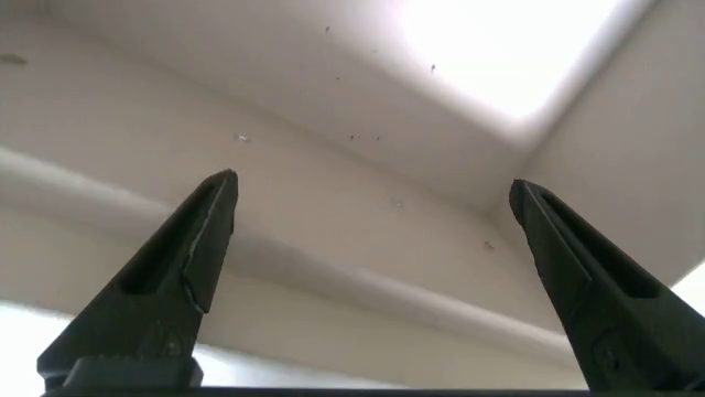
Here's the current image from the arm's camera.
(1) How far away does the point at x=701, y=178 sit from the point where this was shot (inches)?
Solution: 7 inches
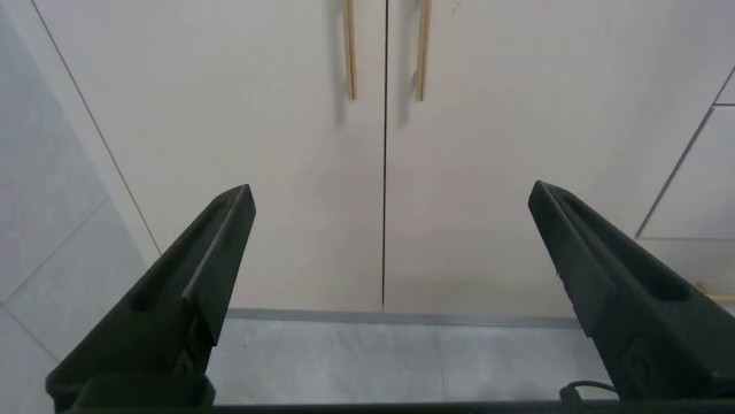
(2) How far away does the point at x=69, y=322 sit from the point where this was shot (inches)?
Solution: 20 inches
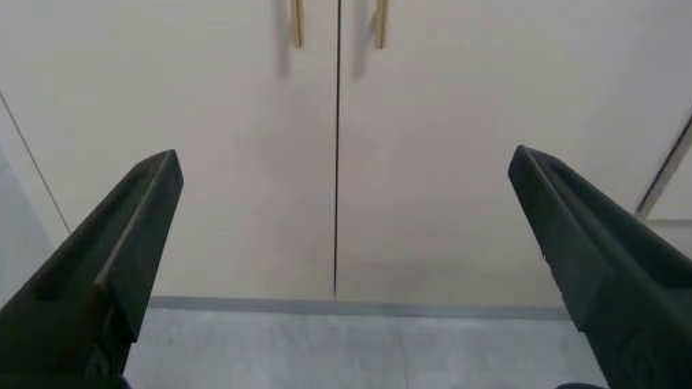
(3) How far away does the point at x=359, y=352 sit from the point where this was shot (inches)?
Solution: 32 inches
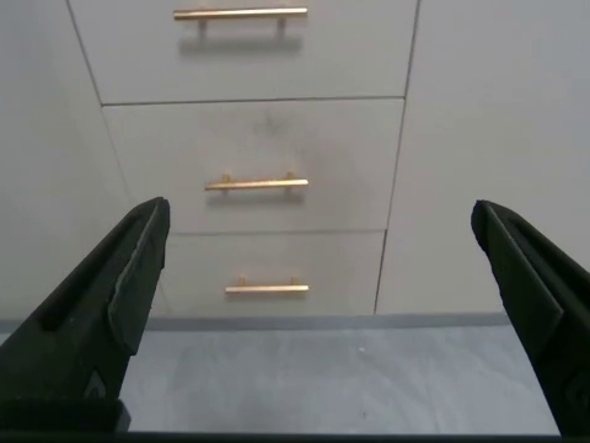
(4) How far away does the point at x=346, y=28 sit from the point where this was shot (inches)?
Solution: 19 inches
